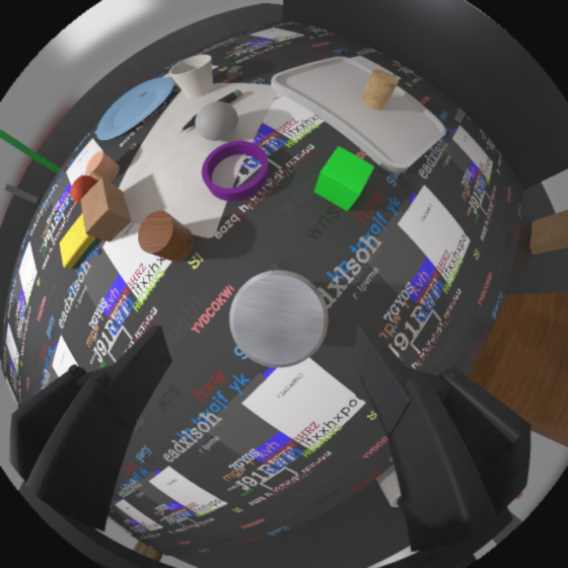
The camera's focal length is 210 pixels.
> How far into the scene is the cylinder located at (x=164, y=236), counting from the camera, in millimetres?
202 mm.
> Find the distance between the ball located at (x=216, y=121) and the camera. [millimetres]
218 mm.
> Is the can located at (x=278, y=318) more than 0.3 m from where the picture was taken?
No.
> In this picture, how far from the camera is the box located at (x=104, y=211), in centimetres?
20.3 cm.
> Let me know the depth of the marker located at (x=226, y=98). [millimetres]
263 mm.
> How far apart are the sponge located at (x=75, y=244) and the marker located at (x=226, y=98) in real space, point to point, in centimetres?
37.3 cm.
